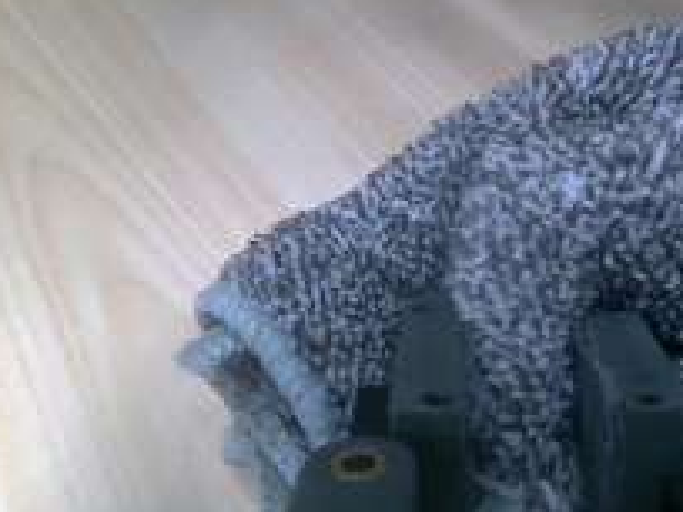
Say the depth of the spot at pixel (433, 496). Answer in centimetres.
about 7.1 cm
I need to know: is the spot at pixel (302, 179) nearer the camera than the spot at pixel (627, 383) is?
no
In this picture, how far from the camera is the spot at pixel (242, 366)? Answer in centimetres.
about 10.5 cm
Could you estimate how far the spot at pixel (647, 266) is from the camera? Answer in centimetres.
about 8.6 cm
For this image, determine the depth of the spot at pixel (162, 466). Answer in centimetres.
about 13.4 cm
